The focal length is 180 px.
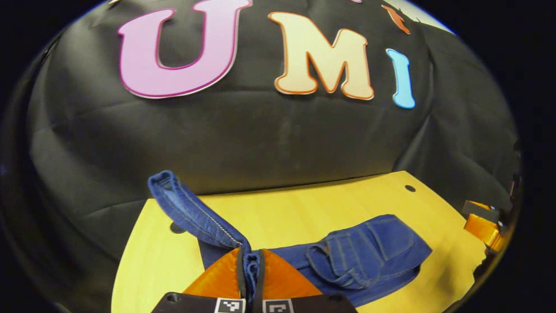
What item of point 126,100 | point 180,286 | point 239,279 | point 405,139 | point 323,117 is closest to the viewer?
point 239,279

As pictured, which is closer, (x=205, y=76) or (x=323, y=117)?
(x=205, y=76)

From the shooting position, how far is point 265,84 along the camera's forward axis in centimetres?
38.2

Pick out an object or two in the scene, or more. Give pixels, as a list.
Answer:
- raised cuff (188, 207)

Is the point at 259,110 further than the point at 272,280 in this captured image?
Yes

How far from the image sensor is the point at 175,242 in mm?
318

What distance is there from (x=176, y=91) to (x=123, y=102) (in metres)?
0.140

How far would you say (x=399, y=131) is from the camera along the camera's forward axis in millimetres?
601

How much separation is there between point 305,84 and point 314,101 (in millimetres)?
56

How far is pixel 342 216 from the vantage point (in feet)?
1.504

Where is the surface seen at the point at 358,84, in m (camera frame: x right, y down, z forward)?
(0.240, -0.244, 0.453)

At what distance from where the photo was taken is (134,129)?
327 millimetres

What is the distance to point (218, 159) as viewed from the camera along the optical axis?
0.443m

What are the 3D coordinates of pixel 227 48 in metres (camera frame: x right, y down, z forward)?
(-0.095, -0.268, 0.308)

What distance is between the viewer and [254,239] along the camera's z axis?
0.367m

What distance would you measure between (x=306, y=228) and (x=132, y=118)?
52.8 cm

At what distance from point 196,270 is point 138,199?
343 millimetres

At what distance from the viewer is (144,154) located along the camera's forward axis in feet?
1.205
